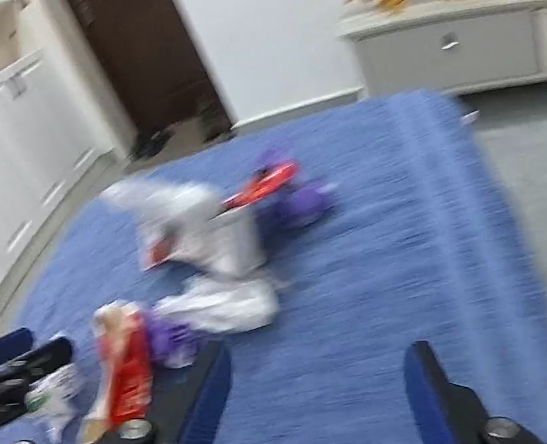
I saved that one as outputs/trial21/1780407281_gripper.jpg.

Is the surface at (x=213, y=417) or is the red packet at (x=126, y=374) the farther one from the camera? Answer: In this photo, of the surface at (x=213, y=417) and the red packet at (x=126, y=374), the more distant one is the red packet at (x=126, y=374).
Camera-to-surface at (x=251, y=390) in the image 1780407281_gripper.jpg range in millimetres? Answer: The surface at (x=251, y=390) in the image 1780407281_gripper.jpg appears at a camera distance of 249 mm.
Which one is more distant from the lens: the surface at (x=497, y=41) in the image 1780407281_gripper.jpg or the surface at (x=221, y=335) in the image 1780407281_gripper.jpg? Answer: Of the two, the surface at (x=497, y=41) in the image 1780407281_gripper.jpg and the surface at (x=221, y=335) in the image 1780407281_gripper.jpg, the farther is the surface at (x=497, y=41) in the image 1780407281_gripper.jpg.
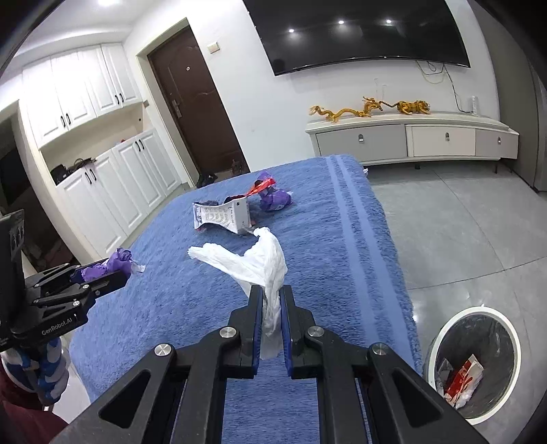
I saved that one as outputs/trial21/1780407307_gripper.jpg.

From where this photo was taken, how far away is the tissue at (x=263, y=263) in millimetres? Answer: From the lens, the tissue at (x=263, y=263) is about 130 mm away.
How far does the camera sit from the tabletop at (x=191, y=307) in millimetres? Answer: The tabletop at (x=191, y=307) appears at a camera distance of 252 mm.
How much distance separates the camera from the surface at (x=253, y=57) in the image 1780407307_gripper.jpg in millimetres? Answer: In camera coordinates, the surface at (x=253, y=57) in the image 1780407307_gripper.jpg has a depth of 1095 mm.
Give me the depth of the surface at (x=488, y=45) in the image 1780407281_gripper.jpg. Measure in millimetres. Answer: The camera is separated from the surface at (x=488, y=45) in the image 1780407281_gripper.jpg by 1068 mm.
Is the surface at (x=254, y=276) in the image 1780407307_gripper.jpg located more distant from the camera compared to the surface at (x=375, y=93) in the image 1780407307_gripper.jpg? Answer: no
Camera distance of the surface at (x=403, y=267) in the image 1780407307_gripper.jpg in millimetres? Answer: Measured from the camera, the surface at (x=403, y=267) in the image 1780407307_gripper.jpg is 692 mm away.
